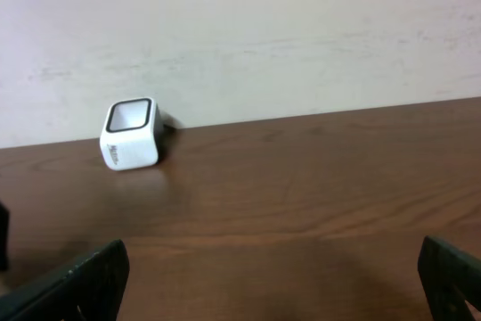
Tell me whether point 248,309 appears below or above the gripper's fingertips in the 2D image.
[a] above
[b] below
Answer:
b
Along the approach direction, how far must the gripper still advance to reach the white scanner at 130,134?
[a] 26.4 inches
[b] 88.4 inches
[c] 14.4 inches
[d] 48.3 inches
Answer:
c
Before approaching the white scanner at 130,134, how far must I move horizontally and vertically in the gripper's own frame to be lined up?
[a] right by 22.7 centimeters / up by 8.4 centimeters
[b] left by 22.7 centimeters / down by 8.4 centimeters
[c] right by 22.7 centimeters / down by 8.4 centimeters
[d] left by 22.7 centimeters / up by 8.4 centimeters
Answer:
b
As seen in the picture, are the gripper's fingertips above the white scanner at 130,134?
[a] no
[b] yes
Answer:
a
